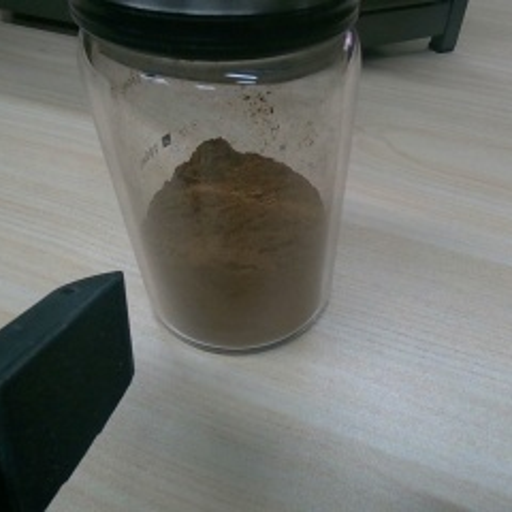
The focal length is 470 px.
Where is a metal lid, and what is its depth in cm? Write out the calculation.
Location: (186, 28)
Opposite edges: (86, 29), (344, 29)
Apparent span = 344 − 86 = 258 px
Physical span ≈ 6.2 cm
Distance = focal length × physical span / apparent span = 470 × 6.2 / 258 = 11.3 cm
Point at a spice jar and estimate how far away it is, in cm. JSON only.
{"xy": [220, 80], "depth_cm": 11.0}
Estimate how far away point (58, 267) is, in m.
0.210
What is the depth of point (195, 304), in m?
0.165
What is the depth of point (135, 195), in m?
0.139
